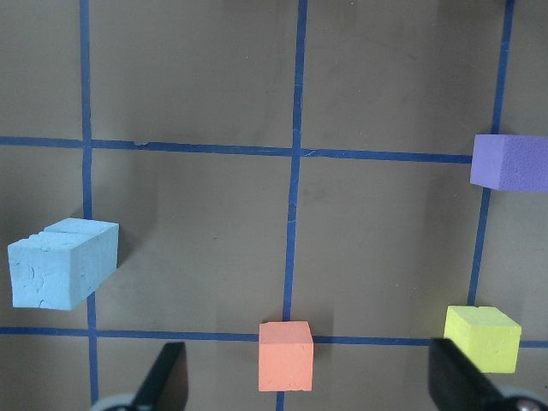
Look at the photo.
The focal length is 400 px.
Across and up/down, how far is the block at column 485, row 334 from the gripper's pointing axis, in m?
Go 0.229m right and 0.123m down.

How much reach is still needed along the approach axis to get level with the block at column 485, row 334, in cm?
Looks like 28.7cm.

